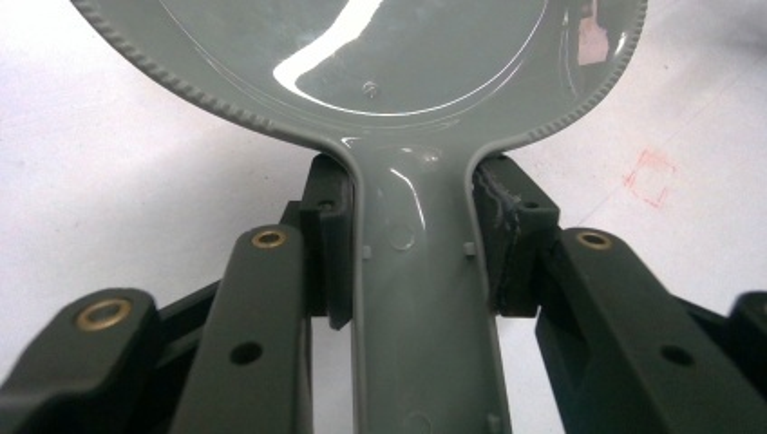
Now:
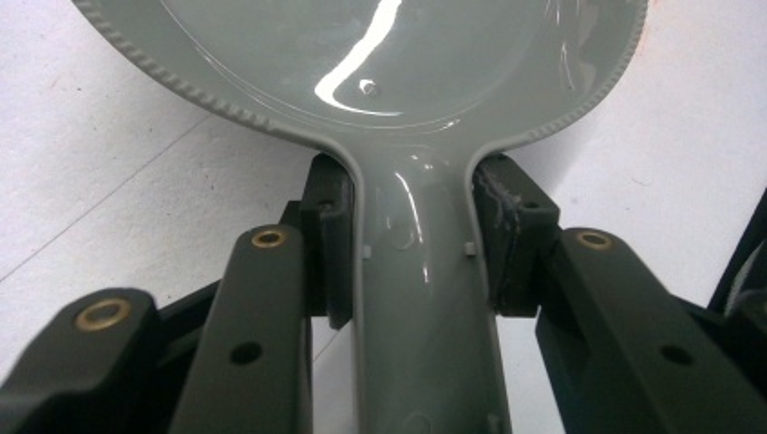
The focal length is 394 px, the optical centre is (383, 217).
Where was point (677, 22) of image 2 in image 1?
[692, 190]
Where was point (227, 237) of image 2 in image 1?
hidden
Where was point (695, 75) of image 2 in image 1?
[706, 231]
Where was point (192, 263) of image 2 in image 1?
hidden
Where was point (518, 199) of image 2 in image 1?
on the gripper
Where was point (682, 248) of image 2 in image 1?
hidden
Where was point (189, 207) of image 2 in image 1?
hidden
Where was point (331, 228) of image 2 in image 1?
on the gripper
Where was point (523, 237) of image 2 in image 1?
on the gripper
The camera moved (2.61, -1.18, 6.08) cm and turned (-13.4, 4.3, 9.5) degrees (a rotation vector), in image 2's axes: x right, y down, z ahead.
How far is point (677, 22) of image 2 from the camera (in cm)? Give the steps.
Same point in image 1: (692, 190)
Lens distortion: small
Without the rotation = (692, 190) rotated by (13.4, -4.3, -9.5) degrees = (647, 49)
Shift in x = 647 − 677 = -30 px
Pixels from centre = 647 − 383 = 264 px
Depth = (focal length × move right − pixels from centre × move ahead) ÷ shift = (394 × 2.61 − 264 × 6.08) ÷ (-30) = (1028.34 − 1605.12) ÷ (-30) = -576.78 ÷ (-30) = 19.2 cm
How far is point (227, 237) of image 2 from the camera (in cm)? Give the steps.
Same point in image 1: hidden, so can't triangulate
Estimated depth ≈ 13.9 cm
